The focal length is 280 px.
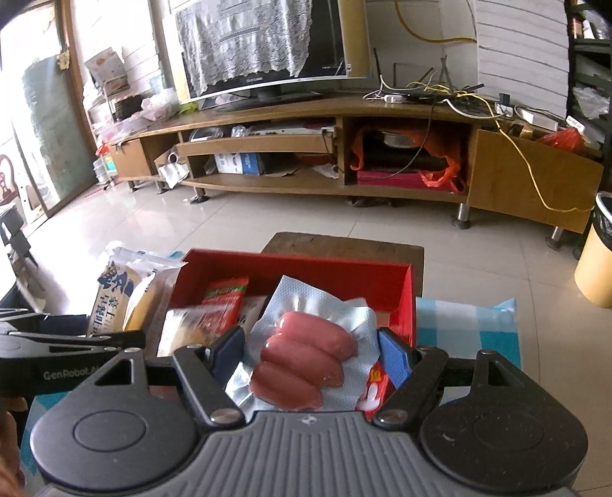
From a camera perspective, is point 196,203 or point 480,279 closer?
point 480,279

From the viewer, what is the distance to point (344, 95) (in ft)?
2.98

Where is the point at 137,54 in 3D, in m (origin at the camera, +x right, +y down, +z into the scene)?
(-1.063, -1.316, 1.151)

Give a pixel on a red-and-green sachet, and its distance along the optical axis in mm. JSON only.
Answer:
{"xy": [226, 302], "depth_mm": 316}

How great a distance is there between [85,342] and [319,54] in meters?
1.04

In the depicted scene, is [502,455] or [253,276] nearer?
[502,455]

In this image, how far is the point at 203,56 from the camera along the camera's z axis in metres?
0.91

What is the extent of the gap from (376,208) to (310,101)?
0.45 meters

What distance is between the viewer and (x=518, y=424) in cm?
4.3

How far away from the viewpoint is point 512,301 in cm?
33.3

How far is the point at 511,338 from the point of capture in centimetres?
26.8

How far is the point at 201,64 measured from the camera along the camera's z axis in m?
0.94

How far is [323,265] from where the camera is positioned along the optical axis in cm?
31.6

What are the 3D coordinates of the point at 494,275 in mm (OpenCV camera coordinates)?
(524, 26, 683)

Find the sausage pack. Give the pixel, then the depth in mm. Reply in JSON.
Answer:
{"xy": [306, 355], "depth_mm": 119}

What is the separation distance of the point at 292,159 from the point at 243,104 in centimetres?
32.4

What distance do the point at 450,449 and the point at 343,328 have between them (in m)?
0.09

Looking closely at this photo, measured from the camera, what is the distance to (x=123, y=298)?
0.19m

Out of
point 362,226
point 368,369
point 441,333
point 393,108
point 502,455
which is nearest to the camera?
point 502,455

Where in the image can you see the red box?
[406,302]
